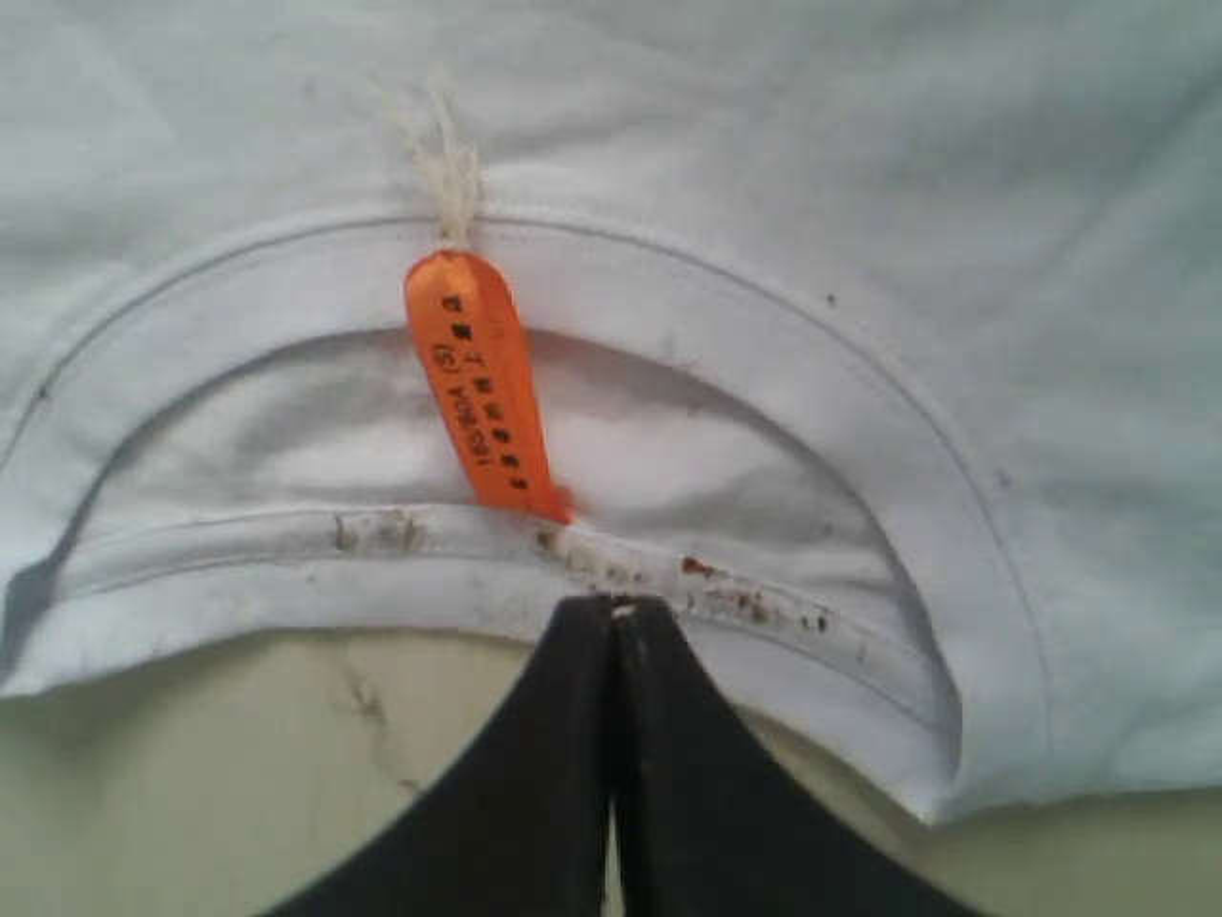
Q: Give me the range from the camera to the orange neck tag.
A: About 0.145 metres from the camera.
Q: The length of the orange neck tag is what?
A: Looks like 0.047 metres.
Q: What width must the gripper clear to close on the orange neck tag?
A: Approximately 0.015 metres.
